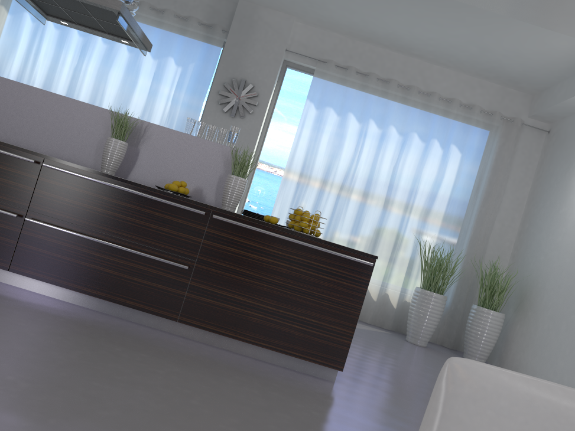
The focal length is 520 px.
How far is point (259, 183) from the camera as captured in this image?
22.8 ft

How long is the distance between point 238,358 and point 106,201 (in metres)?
1.28

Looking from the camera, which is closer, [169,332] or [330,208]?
[169,332]

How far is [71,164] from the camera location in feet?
10.8

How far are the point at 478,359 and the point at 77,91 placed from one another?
19.5 feet

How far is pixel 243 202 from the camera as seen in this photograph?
6.91 m

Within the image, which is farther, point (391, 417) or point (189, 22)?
point (189, 22)

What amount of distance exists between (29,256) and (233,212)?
1294mm

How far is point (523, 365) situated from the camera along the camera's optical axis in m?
5.71

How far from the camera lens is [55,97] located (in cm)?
379

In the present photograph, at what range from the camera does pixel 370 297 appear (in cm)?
671

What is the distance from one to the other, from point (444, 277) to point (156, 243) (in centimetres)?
394

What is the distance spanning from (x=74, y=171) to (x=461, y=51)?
190 inches

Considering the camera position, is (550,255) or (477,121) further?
(477,121)

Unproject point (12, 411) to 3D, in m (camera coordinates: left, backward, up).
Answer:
(0.91, -1.75, -0.65)

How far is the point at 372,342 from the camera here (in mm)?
5396

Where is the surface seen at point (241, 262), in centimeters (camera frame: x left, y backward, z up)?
(29, -330, -30)

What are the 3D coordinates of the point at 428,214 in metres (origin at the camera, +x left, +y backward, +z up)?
(-1.82, -6.78, 0.01)

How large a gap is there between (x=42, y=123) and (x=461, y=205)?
5055 millimetres

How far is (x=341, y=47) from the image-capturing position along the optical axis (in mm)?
6879

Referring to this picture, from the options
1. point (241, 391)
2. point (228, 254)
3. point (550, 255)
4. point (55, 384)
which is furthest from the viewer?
point (550, 255)

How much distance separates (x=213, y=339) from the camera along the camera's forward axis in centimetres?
335

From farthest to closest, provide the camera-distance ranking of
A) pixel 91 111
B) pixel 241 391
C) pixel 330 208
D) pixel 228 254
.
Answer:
1. pixel 330 208
2. pixel 91 111
3. pixel 228 254
4. pixel 241 391
